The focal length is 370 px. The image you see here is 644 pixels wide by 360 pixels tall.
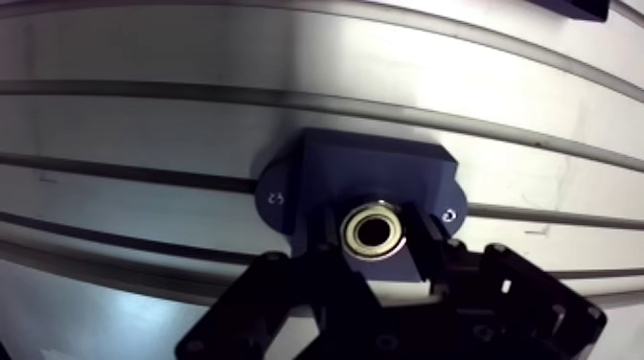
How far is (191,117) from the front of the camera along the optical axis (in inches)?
7.22

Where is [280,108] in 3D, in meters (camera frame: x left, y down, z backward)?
(0.014, -0.038, -0.182)

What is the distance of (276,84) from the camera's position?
0.176m

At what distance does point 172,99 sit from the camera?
0.179 m

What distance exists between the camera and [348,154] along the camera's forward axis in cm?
16.8

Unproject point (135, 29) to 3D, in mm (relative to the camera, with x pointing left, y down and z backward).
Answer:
(89, -80, -162)

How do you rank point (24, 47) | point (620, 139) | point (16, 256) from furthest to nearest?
point (16, 256) → point (620, 139) → point (24, 47)

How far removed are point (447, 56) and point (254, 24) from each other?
97 millimetres

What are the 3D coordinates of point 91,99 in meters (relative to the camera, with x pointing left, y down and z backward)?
(0.122, -0.048, -0.177)

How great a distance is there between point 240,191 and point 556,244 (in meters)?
0.222

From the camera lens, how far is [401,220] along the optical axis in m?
0.175

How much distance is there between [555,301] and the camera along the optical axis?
0.097m

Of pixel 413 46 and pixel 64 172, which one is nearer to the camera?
pixel 413 46

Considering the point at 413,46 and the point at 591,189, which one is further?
the point at 591,189

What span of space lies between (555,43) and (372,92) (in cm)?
11.4

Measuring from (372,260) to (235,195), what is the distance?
0.083 m

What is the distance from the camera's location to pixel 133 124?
0.184m

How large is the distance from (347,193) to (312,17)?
8.7cm

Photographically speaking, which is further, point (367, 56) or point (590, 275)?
point (590, 275)

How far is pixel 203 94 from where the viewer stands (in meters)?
0.182

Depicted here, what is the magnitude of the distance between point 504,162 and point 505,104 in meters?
0.035

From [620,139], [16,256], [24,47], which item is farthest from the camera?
[16,256]

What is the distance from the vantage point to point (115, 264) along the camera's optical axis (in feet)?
0.739
